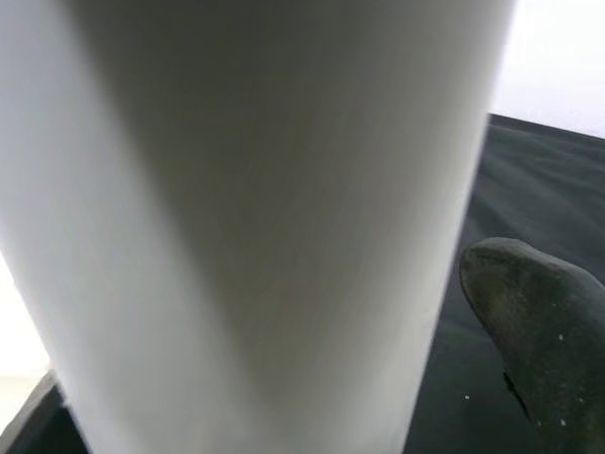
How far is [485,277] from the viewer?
8.6cm

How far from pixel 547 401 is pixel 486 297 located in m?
0.022

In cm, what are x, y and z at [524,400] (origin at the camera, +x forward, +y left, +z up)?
(7.4, -4.0, -3.1)

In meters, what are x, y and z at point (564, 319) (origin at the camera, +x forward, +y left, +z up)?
(0.070, -0.045, -0.016)

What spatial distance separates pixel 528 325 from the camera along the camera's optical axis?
0.073 m

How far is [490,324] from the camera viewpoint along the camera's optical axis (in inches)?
3.31

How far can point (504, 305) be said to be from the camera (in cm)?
8.0

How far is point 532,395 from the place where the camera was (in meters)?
0.072

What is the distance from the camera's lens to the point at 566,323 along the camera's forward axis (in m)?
0.069

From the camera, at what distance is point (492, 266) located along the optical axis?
0.086 metres

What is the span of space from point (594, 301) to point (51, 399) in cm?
9.6

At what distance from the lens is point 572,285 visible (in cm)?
7.3

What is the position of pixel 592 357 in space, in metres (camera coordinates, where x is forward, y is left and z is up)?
(0.064, -0.045, -0.020)

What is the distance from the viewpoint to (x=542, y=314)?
0.239 ft
